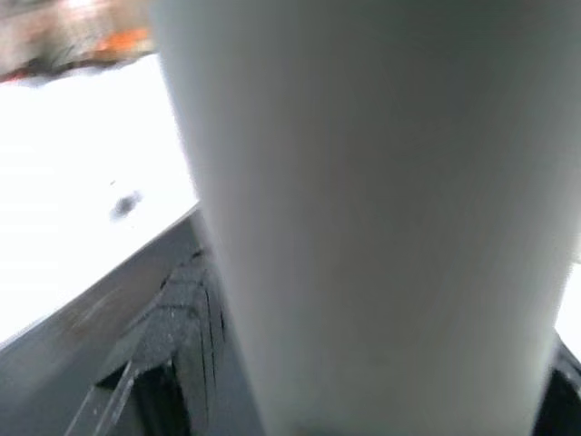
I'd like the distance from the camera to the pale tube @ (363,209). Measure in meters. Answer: 0.043 meters from the camera.
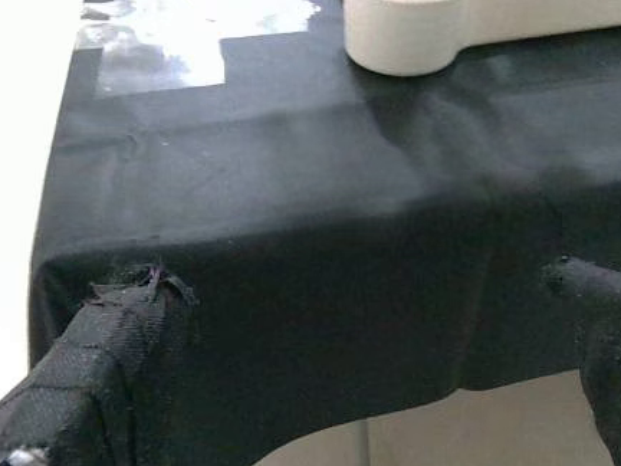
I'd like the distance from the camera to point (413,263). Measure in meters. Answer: 0.199 meters from the camera.
